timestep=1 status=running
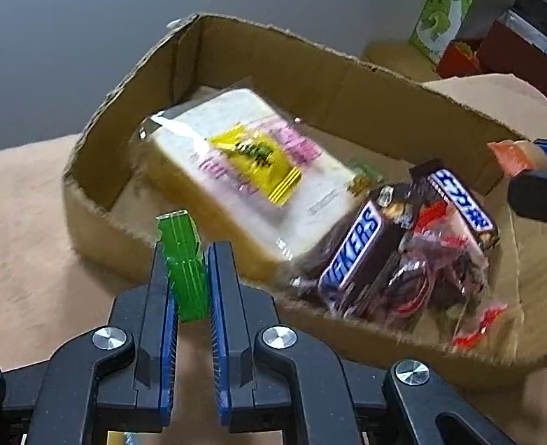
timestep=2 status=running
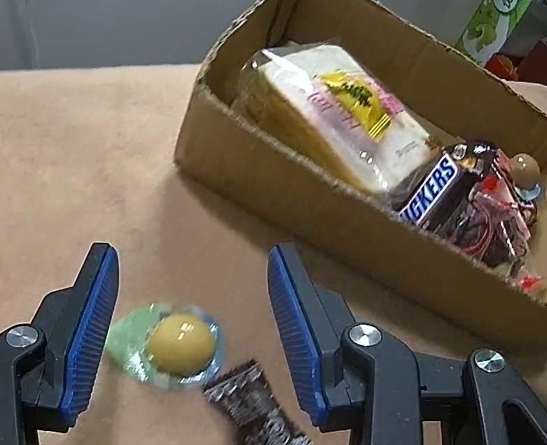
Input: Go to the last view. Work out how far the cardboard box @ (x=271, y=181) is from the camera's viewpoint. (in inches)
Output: 7.6 in
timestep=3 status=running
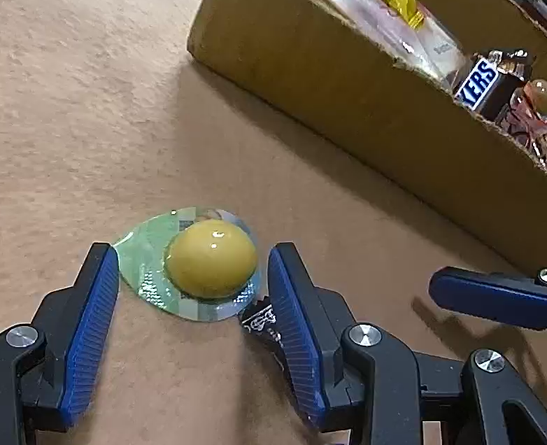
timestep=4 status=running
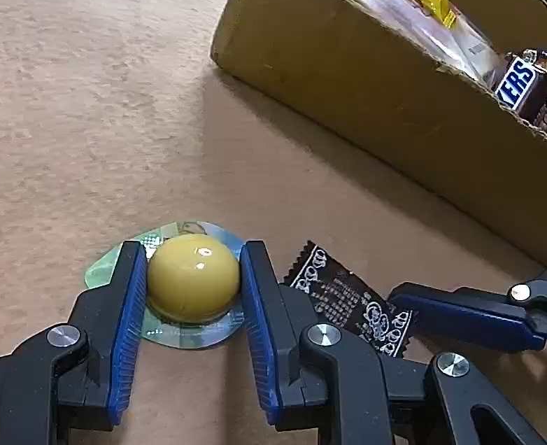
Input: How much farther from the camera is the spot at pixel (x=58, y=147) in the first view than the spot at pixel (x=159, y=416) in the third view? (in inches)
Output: 4.7 in
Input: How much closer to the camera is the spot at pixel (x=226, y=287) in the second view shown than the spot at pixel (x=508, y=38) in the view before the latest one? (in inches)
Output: 2.5 in
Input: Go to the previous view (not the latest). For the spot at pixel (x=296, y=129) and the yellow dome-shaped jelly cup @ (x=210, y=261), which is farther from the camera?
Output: the spot at pixel (x=296, y=129)
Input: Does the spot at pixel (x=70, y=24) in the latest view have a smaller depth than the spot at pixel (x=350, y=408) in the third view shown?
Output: no
